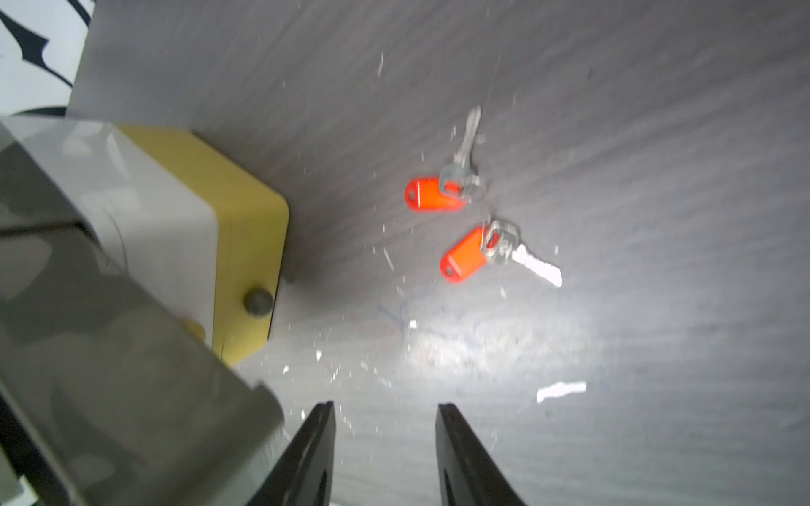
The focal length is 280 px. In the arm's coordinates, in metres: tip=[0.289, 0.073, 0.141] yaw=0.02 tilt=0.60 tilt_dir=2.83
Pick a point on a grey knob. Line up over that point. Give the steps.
Grey knob: at (260, 302)
Where the gripper would land: (494, 286)
Gap right in the picture ≈ -0.219 m
Gap up in the picture ≈ -0.051 m
Picture right, in the arm's axes = (cos(yaw), sin(yaw)) = (cos(0.02), sin(0.02)) = (1.000, 0.020)
Picture up, in the arm's axes = (-sin(yaw), cos(yaw)) = (-0.020, 1.000)
Move = gap right · picture right + gap up · picture up = -0.219 · (1.000, 0.020) + (-0.051) · (-0.020, 1.000) = (-0.218, -0.055) m
New position = tip + move = (0.289, 0.073) + (-0.218, -0.055) = (0.071, 0.018) m
Distance to move = √((-0.218)² + (-0.055)²) = 0.225 m
Lined up to begin with (within 0.02 m)? 0.225 ≥ 0.02, so no
